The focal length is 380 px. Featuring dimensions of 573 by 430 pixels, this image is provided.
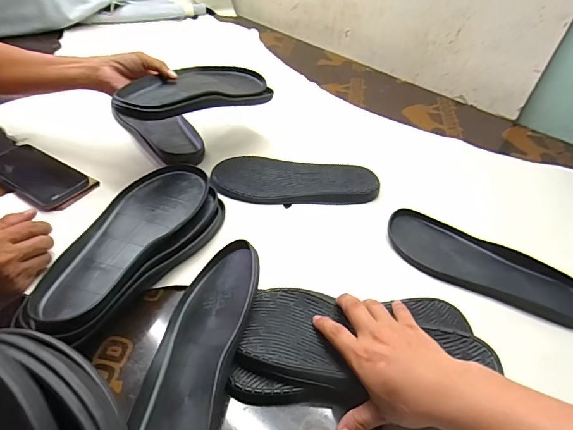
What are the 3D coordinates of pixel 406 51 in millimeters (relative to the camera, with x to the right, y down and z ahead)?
(315, -430, 992)

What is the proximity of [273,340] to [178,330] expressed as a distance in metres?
0.11

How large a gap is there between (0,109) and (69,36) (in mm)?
395

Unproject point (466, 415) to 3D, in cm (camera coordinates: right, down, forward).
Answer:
(13.9, 15.4, 29.1)

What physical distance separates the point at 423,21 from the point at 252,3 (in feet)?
1.99

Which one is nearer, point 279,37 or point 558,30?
point 558,30

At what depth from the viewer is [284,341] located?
0.41 metres

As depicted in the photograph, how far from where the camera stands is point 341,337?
0.39 m

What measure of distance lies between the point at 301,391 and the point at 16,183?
0.53 meters

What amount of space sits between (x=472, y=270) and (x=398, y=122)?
43.7cm

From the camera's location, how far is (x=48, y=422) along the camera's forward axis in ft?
0.61

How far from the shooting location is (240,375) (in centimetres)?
39.8

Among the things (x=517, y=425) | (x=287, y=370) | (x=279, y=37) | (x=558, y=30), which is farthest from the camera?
(x=279, y=37)

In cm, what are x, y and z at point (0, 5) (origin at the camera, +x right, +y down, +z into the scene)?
(-71.6, -52.6, 94.5)

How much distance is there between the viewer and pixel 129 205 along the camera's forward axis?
525 mm

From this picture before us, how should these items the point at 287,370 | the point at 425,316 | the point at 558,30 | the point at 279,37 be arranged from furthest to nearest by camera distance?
the point at 279,37 > the point at 558,30 > the point at 425,316 > the point at 287,370

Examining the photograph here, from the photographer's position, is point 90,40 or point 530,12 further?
point 90,40

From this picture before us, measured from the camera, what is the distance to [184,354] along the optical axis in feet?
1.32

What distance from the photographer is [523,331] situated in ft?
1.62

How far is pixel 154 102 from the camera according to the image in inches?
21.26

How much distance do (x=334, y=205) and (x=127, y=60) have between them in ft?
1.30

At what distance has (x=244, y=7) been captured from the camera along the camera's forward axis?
128.1 cm

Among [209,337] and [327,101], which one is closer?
[209,337]
